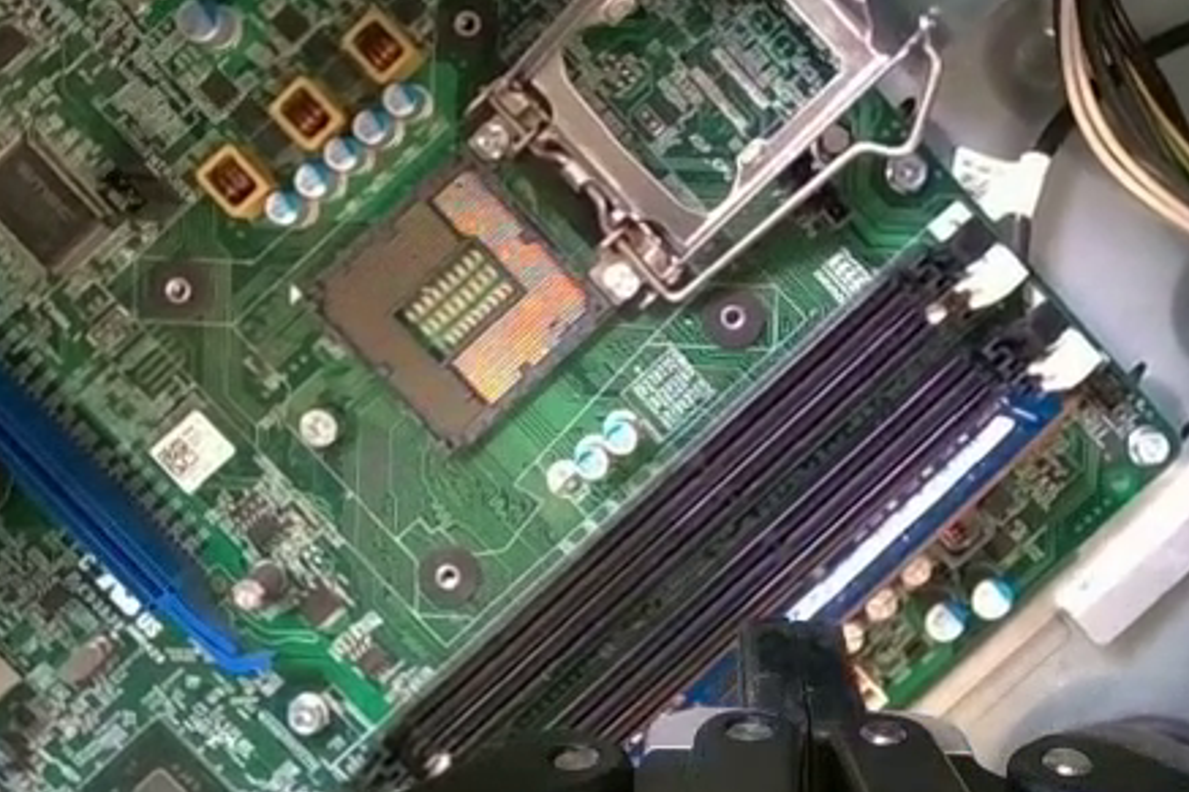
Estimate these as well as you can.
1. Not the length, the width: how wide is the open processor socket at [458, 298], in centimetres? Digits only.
4.0
